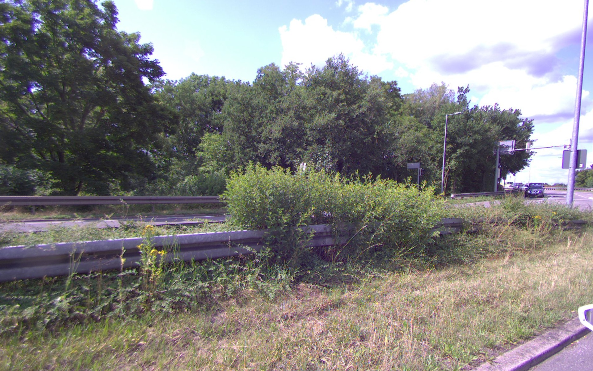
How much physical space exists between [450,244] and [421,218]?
134 centimetres

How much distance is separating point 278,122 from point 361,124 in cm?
632

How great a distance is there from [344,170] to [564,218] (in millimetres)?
14768

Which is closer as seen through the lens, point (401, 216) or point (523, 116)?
point (401, 216)

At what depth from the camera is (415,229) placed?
15.7 ft

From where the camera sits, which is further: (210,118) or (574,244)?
(210,118)

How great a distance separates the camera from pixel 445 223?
5.96 metres

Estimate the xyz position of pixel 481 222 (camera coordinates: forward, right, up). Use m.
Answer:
(6.39, 3.84, -0.70)

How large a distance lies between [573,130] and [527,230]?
578cm

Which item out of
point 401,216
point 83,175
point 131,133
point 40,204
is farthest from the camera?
point 131,133

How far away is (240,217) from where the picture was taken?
3.83 metres

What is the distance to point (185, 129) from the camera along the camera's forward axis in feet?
132

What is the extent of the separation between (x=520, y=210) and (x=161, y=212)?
12.5 m

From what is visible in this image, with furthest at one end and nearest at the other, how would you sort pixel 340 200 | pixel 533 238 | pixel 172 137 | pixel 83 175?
1. pixel 172 137
2. pixel 83 175
3. pixel 533 238
4. pixel 340 200

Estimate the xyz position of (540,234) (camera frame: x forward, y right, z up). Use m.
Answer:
(6.75, 5.38, -0.99)

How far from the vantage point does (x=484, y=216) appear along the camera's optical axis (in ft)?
21.3

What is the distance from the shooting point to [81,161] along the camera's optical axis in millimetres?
14056

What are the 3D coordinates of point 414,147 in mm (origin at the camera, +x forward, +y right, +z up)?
(29398, 11201, 3754)

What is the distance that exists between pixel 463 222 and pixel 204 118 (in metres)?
38.4

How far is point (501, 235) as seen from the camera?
20.6 ft

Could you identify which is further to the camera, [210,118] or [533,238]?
[210,118]

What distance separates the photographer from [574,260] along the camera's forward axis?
219 inches

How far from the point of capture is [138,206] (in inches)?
539
